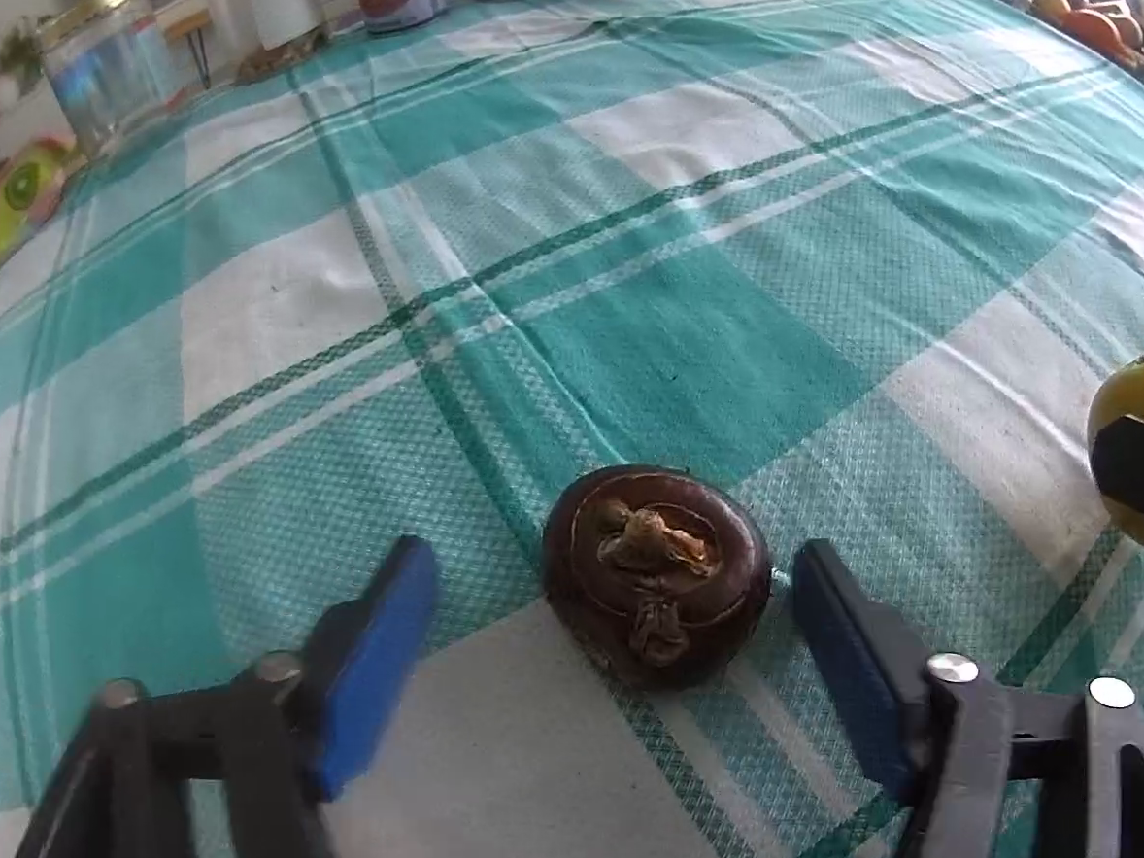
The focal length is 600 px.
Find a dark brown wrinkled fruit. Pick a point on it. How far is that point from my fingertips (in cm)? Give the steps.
Where the fingertips would meet: at (609, 545), depth ≈ 13.1 cm
Dark brown wrinkled fruit: at (654, 563), depth ≈ 10.3 cm
Forward = object depth - fingertip depth = 10.3 - 13.1 = -2.8 cm
Right of the fingertips ≈ 0.8 cm
Down from the fingertips ≈ -0.4 cm
Total distance = √(forward² + right² + down²) = √((-2.8)² + 0.8² + (-0.4)²) = 2.9 cm
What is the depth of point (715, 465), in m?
0.139
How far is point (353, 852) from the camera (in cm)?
8.7
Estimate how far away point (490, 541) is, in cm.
13.0
